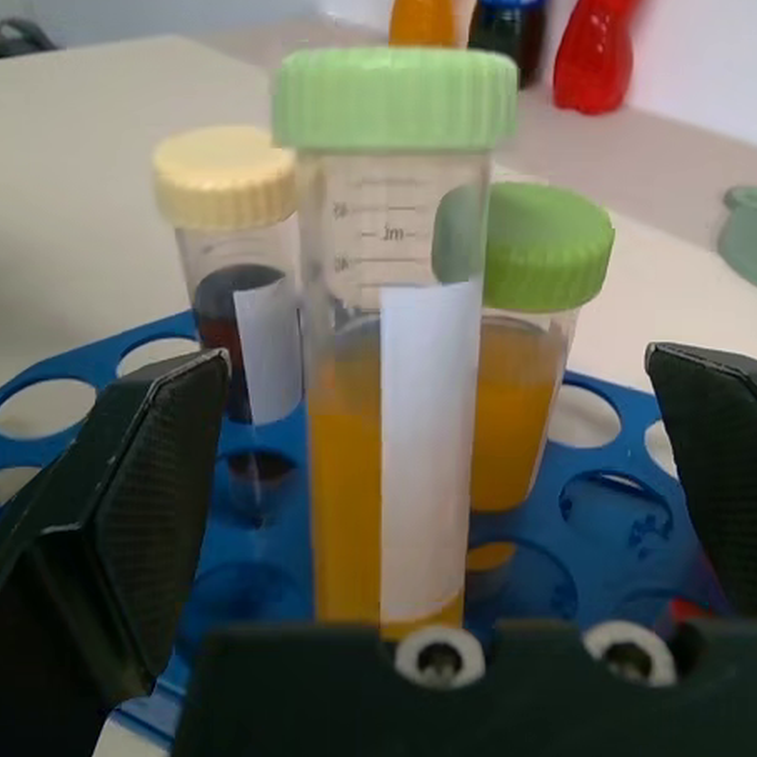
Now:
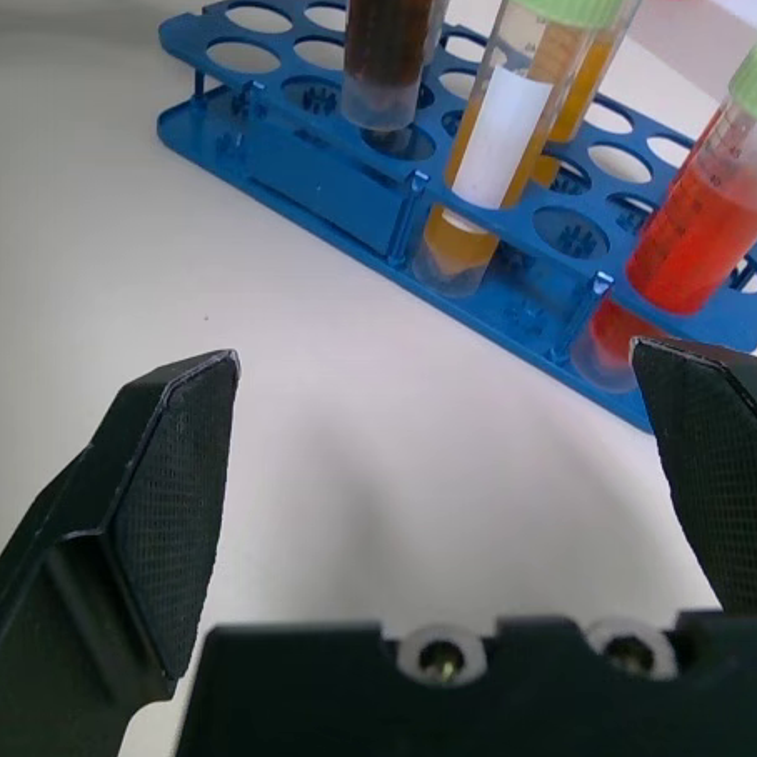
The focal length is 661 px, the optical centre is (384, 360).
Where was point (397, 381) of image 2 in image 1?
out of view
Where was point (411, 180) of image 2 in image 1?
hidden
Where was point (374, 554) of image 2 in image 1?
out of view
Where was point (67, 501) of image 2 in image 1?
on the gripper
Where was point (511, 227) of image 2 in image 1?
out of view
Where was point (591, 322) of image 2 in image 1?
out of view
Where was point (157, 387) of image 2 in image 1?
on the gripper
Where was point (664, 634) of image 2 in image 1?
on the gripper
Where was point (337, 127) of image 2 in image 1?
hidden
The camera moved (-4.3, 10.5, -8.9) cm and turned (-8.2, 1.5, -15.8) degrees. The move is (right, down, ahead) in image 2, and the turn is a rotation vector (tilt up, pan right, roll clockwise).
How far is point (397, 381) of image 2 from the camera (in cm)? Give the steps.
Match in image 1: out of view, so can't triangulate
Depth ≈ 22.0 cm
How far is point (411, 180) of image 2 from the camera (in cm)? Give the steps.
Match in image 1: hidden, so can't triangulate
Depth ≈ 22.5 cm
